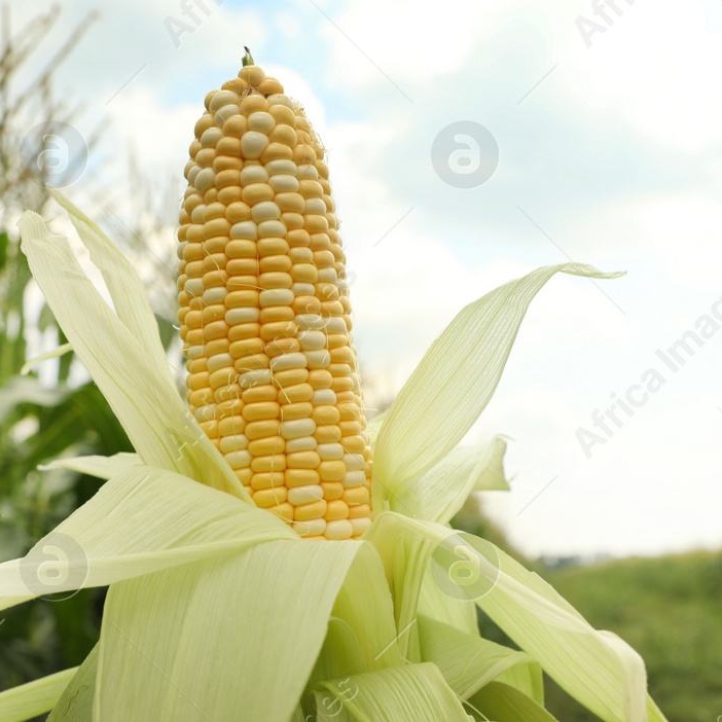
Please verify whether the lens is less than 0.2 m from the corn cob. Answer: Nope.
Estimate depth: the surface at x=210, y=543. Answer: I'd estimate 0.238 m.
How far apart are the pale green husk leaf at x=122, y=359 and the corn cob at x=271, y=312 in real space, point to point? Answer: Somewhere around 0.043 m.
